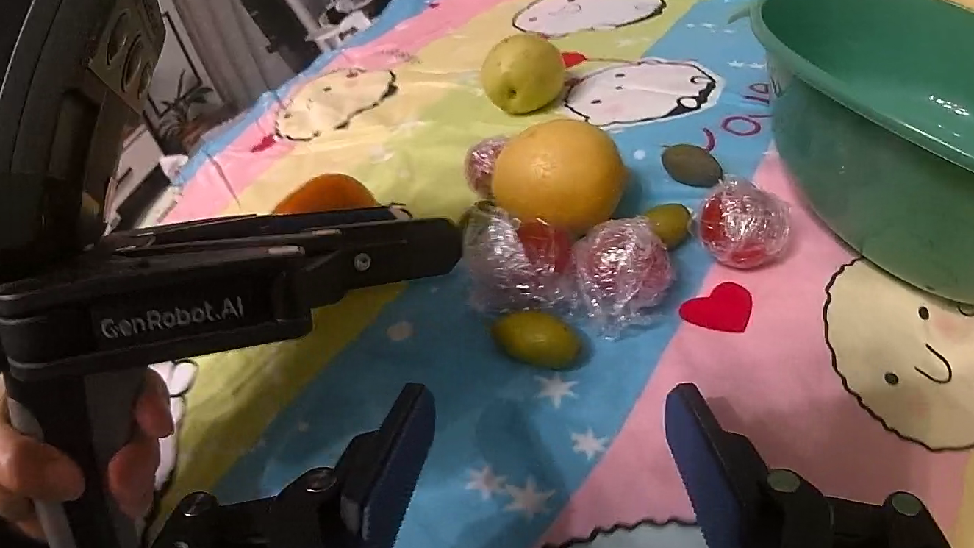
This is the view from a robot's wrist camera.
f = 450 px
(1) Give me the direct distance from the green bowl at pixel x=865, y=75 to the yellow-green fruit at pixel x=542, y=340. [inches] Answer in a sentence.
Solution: A string stretched from the green bowl at pixel x=865, y=75 to the yellow-green fruit at pixel x=542, y=340 would measure 10.0in.
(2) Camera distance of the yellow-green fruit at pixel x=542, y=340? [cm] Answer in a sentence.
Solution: The yellow-green fruit at pixel x=542, y=340 appears at a camera distance of 15.2cm.
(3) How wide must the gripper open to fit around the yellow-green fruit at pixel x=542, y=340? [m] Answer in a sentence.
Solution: The physical width of the yellow-green fruit at pixel x=542, y=340 comes out to 0.018m.
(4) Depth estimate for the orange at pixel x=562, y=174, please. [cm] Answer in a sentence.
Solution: In this image, the depth of the orange at pixel x=562, y=174 is roughly 17.6cm.
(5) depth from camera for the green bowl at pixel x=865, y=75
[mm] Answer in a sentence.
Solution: The green bowl at pixel x=865, y=75 is at a depth of 212mm.
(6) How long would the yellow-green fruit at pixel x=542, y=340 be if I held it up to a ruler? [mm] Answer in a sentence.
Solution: Based on the photo, the length of the yellow-green fruit at pixel x=542, y=340 is estimated at 33mm.
